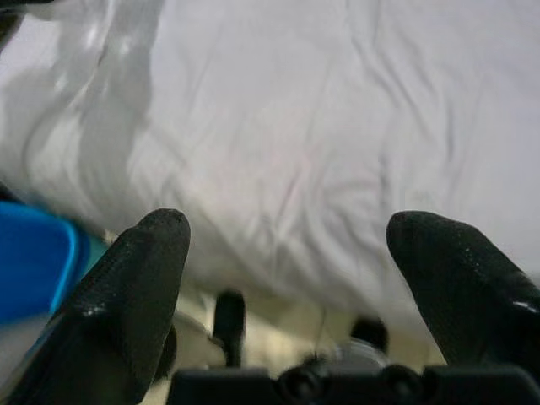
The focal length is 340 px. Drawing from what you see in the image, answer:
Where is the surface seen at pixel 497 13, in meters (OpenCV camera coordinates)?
(0.141, -0.116, 0.211)

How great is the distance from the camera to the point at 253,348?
677 mm

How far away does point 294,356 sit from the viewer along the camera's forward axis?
0.65 meters

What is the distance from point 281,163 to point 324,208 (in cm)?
4.2

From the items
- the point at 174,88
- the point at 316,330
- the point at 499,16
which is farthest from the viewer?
the point at 316,330

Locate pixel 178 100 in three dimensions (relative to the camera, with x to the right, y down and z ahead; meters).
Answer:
(-0.070, -0.077, 0.262)

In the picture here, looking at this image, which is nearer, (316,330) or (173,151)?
(173,151)

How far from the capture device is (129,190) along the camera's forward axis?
0.850 ft

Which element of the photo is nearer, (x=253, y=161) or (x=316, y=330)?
(x=253, y=161)

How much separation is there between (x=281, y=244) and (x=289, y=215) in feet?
0.07

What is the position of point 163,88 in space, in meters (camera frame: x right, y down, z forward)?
(-0.084, -0.089, 0.270)

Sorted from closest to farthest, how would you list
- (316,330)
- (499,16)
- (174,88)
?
(499,16), (174,88), (316,330)

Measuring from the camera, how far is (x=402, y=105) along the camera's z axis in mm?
212

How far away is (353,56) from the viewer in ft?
0.76

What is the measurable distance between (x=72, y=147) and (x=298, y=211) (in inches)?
7.80

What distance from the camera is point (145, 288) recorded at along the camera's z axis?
0.227 feet

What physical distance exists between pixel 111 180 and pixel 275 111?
138 millimetres

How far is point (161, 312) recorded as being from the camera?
0.08 m

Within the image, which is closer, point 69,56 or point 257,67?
point 257,67

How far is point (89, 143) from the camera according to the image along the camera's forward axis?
0.28 metres

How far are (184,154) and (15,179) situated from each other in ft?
0.56

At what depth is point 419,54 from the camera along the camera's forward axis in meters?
0.22

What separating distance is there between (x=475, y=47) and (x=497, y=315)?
20.5cm
